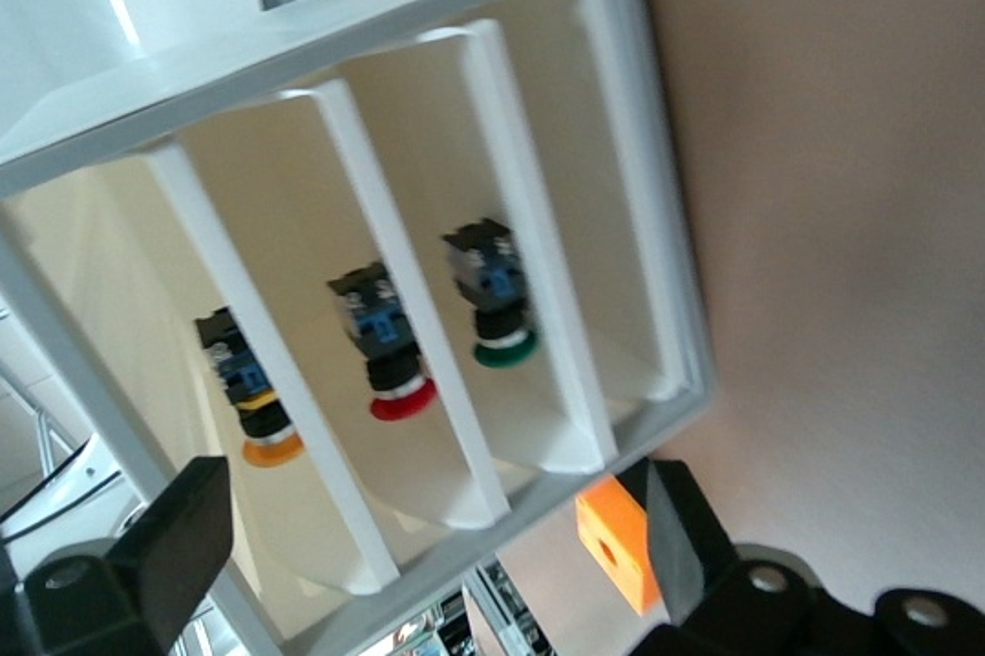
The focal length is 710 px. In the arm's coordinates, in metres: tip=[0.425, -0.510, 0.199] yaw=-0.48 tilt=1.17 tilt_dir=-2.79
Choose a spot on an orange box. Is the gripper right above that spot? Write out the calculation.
Orange box: pixel (611, 519)
Where the gripper would land: (968, 164)
Offset right in the picture: about -0.052 m
Offset up in the picture: about -0.360 m
Picture right, in the arm's axes = (cos(yaw), sin(yaw)) = (cos(-0.48), sin(-0.48)) = (0.887, -0.462)
Picture up, in the arm's axes = (-sin(yaw), cos(yaw)) = (0.462, 0.887)
Move = offset right * picture right + offset up * picture up = -0.052 * (0.887, -0.462) + (-0.360) * (0.462, 0.887) = (-0.212, -0.295) m
New position = tip + move = (0.425, -0.510) + (-0.212, -0.295) = (0.213, -0.805) m
Distance to move = sqrt((-0.212)^2 + (-0.295)^2) = 0.363 m
Lined up (within 0.02 m)? 0.363 >= 0.02, so no
